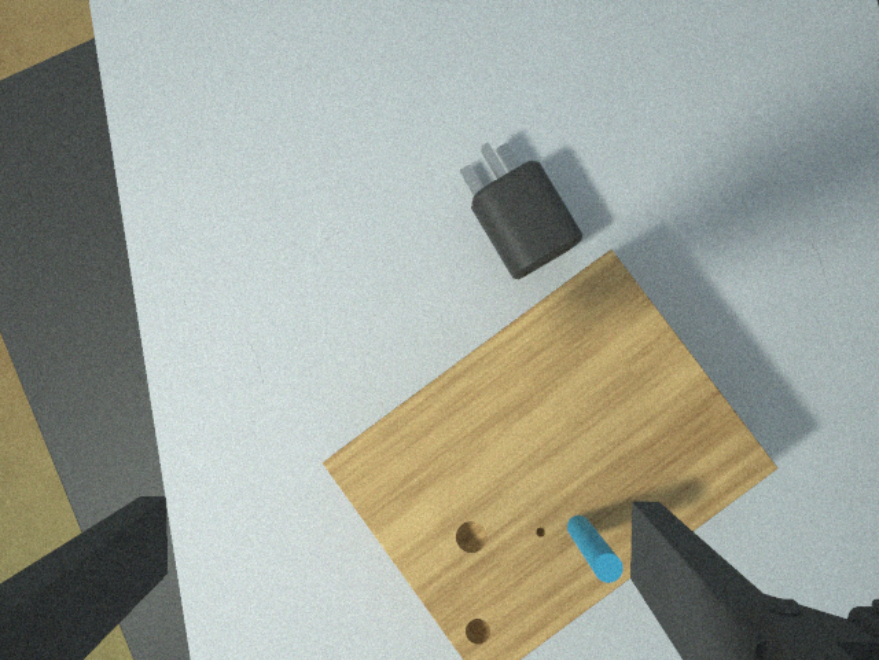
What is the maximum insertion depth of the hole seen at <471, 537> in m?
Around 0.011m.
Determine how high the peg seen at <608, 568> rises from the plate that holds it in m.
Around 0.057m.
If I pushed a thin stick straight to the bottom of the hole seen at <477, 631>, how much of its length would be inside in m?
Around 0.012m.
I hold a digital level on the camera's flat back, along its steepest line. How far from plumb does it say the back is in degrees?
Around 87 deg.
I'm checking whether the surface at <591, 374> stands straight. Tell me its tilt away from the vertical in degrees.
Around 90 deg.
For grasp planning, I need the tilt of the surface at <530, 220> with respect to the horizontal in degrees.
Around 0 deg.
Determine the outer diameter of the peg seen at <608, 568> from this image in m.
Around 0.010m.
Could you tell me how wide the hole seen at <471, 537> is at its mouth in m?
Around 0.014m.
